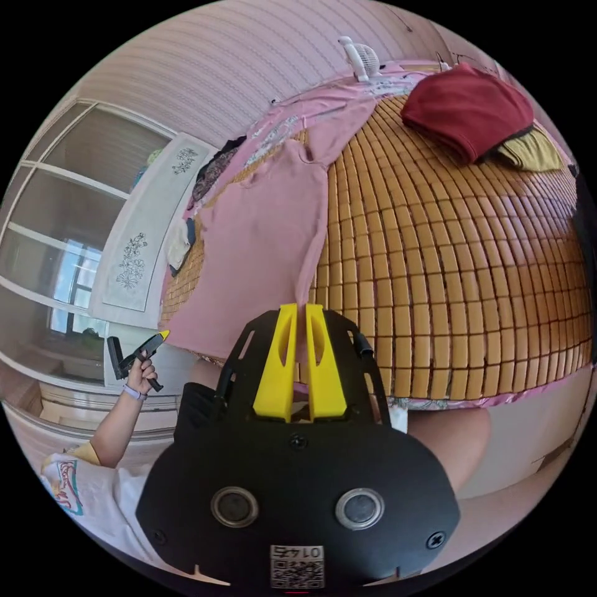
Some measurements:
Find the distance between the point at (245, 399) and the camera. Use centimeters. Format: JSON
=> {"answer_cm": 6.1}
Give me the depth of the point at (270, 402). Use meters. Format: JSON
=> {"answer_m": 0.061}
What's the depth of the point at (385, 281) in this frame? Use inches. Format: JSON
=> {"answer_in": 8.5}
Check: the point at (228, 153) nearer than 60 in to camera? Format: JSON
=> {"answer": true}
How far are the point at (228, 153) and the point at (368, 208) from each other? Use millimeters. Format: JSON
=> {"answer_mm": 1258}
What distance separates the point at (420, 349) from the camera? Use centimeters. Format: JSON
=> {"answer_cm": 17.3}
